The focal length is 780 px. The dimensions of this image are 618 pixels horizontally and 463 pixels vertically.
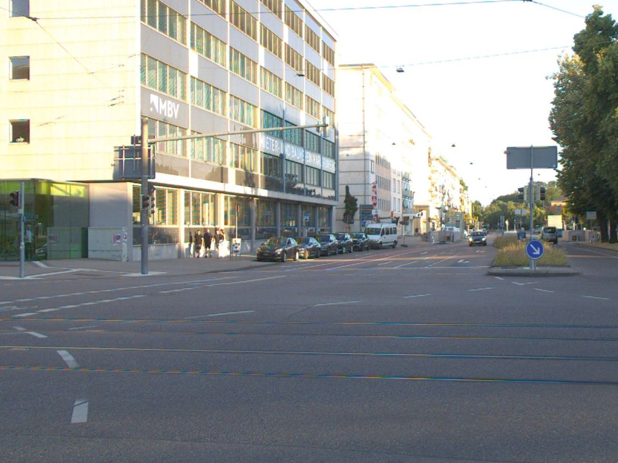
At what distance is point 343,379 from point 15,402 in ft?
9.87

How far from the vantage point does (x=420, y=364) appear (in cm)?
852

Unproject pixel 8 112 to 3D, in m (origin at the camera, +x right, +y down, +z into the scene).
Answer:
(-16.52, -6.25, 44.05)

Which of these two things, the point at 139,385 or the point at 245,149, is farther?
the point at 245,149

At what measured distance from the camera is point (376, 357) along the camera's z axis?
30.0 feet

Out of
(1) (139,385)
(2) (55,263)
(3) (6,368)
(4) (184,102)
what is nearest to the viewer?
(1) (139,385)

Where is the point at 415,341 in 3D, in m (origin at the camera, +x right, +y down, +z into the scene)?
(1.40, 1.38, 10.17)

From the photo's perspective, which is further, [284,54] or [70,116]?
[284,54]

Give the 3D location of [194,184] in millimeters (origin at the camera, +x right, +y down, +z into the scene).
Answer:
(-7142, -2845, 49154)

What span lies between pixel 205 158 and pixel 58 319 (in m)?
38.4

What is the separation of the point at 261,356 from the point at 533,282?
48.1ft

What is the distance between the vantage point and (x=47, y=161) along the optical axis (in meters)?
43.4

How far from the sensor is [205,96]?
5193cm

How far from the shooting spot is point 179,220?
49083 mm

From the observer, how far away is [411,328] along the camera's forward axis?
11.6 m

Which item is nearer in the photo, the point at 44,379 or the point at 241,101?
the point at 44,379

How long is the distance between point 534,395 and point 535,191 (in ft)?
82.1

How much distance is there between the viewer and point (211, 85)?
5271cm

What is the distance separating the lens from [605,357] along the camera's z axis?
29.0 feet

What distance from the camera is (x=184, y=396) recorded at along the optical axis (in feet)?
23.6

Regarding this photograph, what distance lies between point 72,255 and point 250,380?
35495 mm

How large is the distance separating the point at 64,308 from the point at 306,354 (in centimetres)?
788

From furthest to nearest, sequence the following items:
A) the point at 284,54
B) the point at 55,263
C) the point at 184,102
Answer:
the point at 284,54, the point at 184,102, the point at 55,263
